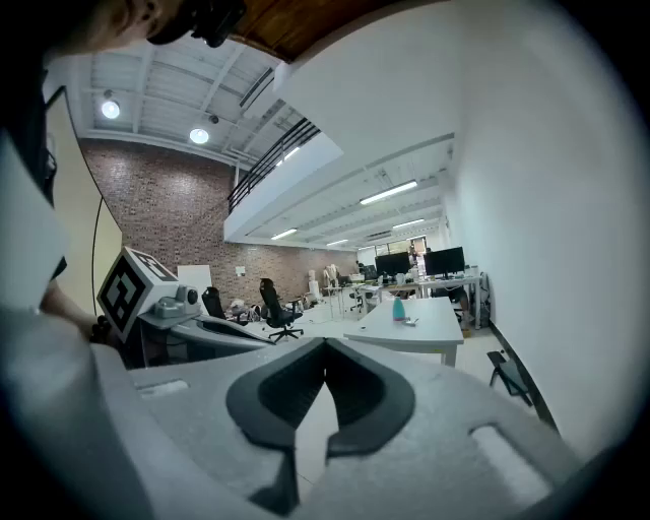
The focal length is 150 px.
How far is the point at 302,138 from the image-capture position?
2.369m

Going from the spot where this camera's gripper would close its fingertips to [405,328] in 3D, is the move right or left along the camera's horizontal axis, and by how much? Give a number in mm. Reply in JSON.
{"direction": "right", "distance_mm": 423}

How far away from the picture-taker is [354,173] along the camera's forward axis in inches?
90.91

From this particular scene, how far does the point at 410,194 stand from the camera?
3.625 meters

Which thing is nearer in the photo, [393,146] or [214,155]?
[393,146]

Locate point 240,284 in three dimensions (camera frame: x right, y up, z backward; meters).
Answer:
(-2.590, -0.714, -4.226)

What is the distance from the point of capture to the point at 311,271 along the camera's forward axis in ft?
21.259

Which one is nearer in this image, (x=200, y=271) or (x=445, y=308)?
(x=445, y=308)

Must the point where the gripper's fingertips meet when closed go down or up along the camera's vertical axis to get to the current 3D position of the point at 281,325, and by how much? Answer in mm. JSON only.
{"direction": "down", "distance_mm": 964}

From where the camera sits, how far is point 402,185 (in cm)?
236.6

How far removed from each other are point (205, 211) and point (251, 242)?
5.477 ft

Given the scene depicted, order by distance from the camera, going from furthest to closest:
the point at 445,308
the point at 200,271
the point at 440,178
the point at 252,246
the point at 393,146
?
1. the point at 252,246
2. the point at 200,271
3. the point at 440,178
4. the point at 393,146
5. the point at 445,308

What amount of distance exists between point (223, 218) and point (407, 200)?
5497mm

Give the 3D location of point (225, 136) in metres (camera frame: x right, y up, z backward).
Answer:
(-2.922, 3.622, -3.248)

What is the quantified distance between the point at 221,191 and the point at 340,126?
14.979 feet

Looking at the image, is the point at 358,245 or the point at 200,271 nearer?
the point at 200,271

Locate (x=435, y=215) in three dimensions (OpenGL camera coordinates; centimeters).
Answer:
(368.4, 154.0, -447.2)

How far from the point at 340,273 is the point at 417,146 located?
563.0cm

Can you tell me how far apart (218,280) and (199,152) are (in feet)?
13.098

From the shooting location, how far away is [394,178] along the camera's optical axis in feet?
9.330

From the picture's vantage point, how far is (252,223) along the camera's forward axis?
3256 mm

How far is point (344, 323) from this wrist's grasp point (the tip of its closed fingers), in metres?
3.160

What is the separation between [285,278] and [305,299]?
1.229 meters

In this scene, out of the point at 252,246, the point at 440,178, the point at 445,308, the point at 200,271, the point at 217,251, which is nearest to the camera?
the point at 445,308

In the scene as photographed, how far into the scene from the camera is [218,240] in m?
3.910

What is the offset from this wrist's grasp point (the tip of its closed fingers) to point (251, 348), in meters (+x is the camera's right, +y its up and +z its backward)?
(-0.060, -0.025, -0.011)

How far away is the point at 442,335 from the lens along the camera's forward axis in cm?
54.4
